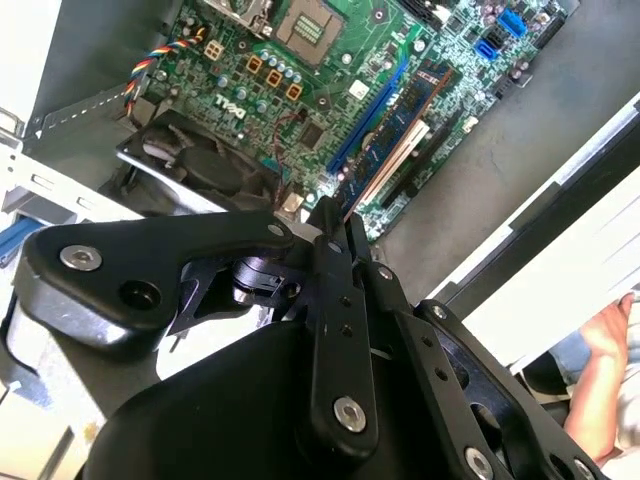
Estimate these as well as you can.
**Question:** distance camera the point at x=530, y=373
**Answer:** It's 1.157m away.

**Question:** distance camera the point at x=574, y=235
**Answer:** It's 0.217m away.

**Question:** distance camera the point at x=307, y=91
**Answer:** It's 0.322m away.

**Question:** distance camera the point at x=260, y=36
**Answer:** It's 0.299m away.

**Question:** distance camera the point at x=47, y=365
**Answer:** It's 0.068m away.

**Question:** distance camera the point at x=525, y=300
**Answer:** It's 0.245m away.

